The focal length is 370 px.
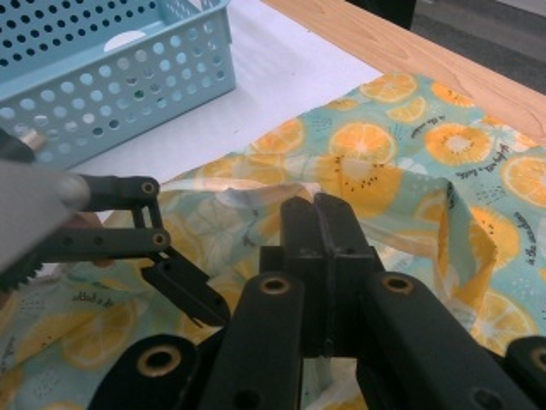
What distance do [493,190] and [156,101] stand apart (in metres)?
0.273

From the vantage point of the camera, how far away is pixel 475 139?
0.890ft

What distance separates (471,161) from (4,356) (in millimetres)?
328

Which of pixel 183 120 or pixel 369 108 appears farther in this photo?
pixel 183 120

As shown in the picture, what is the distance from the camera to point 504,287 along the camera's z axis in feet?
0.694

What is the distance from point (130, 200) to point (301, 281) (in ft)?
0.375

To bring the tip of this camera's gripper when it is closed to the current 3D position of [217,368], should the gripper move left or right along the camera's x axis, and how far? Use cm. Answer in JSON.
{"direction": "left", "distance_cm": 1.8}

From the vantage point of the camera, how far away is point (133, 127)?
0.329m

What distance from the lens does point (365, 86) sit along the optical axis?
0.328m

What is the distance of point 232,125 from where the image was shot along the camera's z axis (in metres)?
0.332

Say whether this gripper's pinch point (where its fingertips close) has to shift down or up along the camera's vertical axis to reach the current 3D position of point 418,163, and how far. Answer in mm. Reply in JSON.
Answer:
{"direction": "up", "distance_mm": 37}

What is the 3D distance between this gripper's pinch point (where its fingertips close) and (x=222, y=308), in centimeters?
7.4

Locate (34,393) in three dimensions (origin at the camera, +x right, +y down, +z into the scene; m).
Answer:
(-0.136, 0.108, 0.213)

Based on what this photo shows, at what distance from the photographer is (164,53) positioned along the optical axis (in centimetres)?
29.7

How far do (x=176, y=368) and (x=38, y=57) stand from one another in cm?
48.6

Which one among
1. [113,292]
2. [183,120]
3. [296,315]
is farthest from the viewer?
[183,120]

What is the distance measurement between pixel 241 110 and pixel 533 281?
25.9cm

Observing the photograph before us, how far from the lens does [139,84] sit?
30.4cm

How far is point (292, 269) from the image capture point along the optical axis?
0.264 ft

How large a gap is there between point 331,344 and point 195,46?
29.2cm

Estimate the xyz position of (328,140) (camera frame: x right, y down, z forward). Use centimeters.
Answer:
(4.4, -5.1, 29.6)

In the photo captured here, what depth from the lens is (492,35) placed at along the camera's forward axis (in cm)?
141.6

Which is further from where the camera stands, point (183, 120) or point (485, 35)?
point (485, 35)

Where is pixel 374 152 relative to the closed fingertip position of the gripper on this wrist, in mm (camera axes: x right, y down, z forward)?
(68, -47, 173)

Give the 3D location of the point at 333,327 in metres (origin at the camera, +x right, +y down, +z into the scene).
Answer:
(0.013, 0.026, 0.080)

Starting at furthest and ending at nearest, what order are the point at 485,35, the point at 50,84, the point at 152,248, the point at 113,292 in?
1. the point at 485,35
2. the point at 50,84
3. the point at 113,292
4. the point at 152,248

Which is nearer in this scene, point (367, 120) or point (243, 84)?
point (367, 120)
